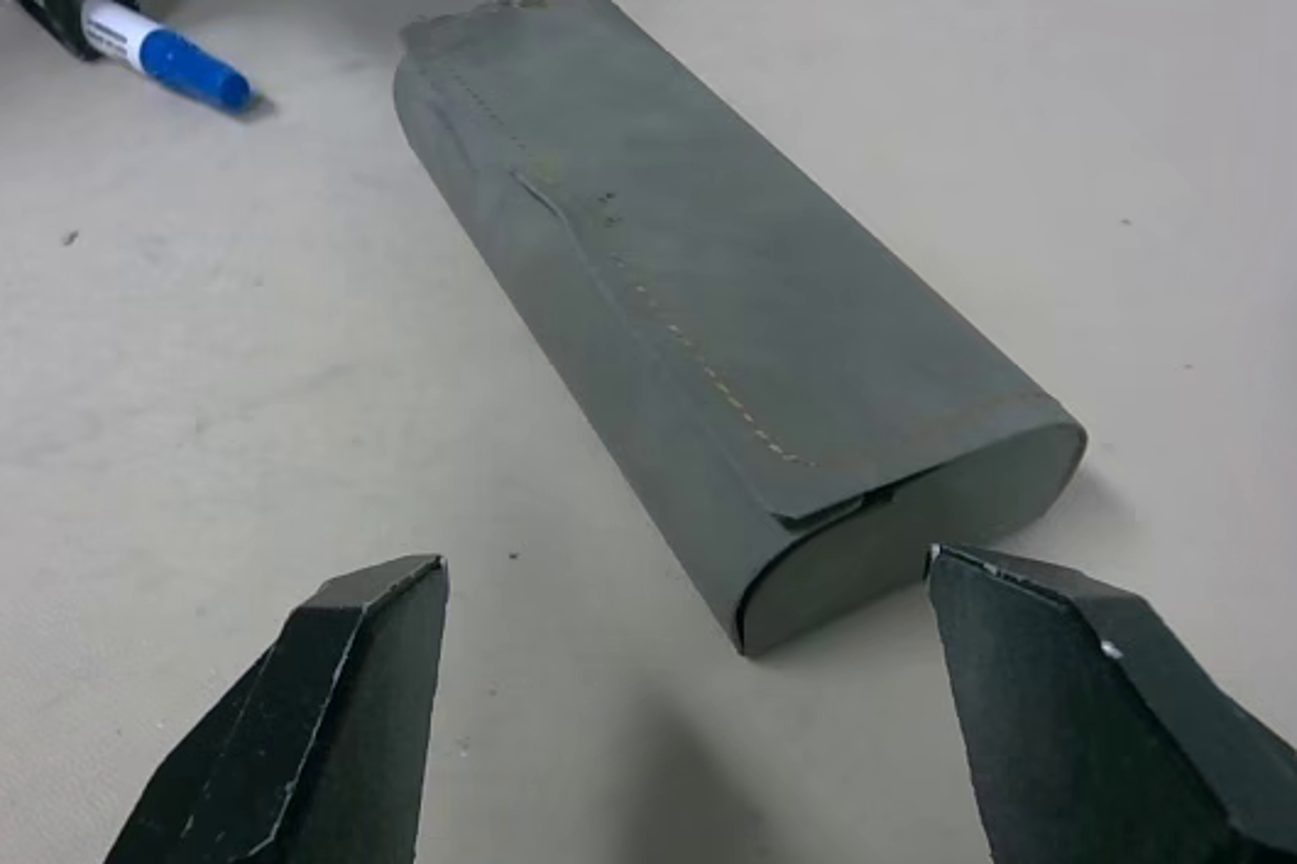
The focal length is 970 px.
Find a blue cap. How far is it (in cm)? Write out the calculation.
Pixel: (172, 59)
Edges: (141, 42), (246, 101)
Span in the image = √((246 − 141)² + (101 − 42)²) = 120 px
True span ≈ 3.3 cm
Distance from the camera = focal length × true span ÷ span in the image = 970 × 3.3 ÷ 120 = 26.7 cm
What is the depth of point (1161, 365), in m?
0.176
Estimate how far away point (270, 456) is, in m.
0.177
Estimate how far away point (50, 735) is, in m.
0.145
